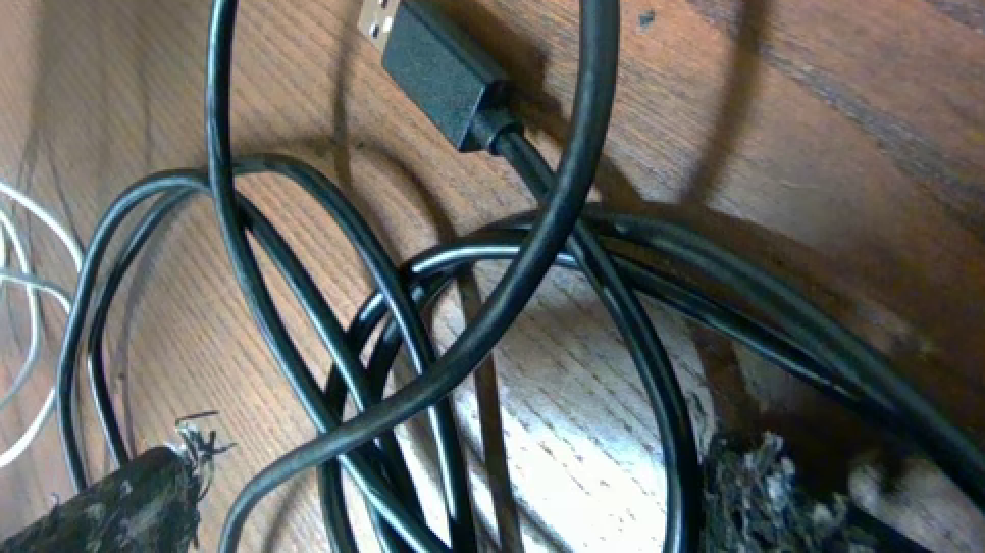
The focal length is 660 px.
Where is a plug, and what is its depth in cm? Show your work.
Position in the image: (439, 66)
Edge pixels: (404, 88), (464, 33)
Span in pixels = √((464 - 404)² + (88 - 33)²) = 81 px
Actual span ≈ 1.5 cm
Distance = focal length × actual span / span in pixels = 660 × 1.5 / 81 = 12.2 cm
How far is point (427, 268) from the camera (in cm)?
12.0
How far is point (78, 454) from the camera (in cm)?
24.0
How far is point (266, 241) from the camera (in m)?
0.14
